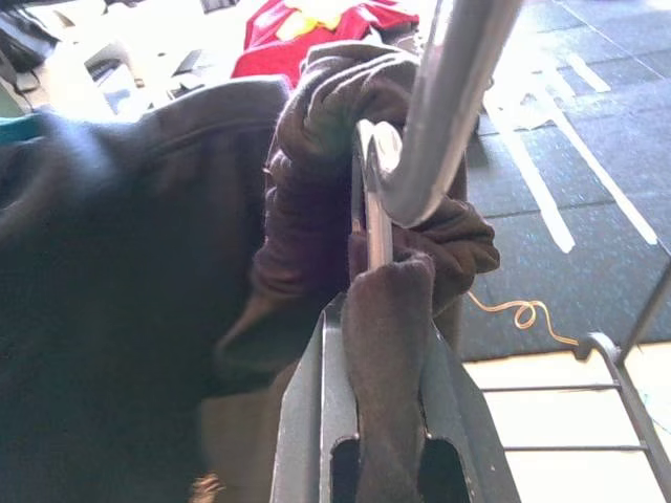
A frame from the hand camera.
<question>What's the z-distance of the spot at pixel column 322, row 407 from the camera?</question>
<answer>~6.8 cm</answer>
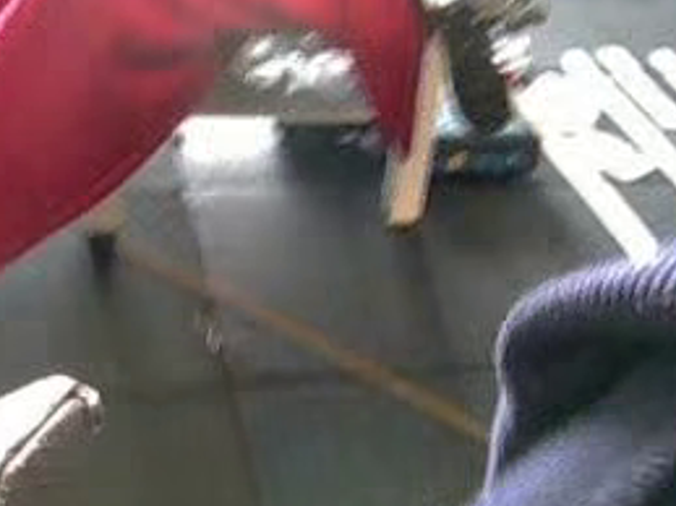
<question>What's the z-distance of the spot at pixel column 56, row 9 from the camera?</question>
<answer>~104.6 cm</answer>
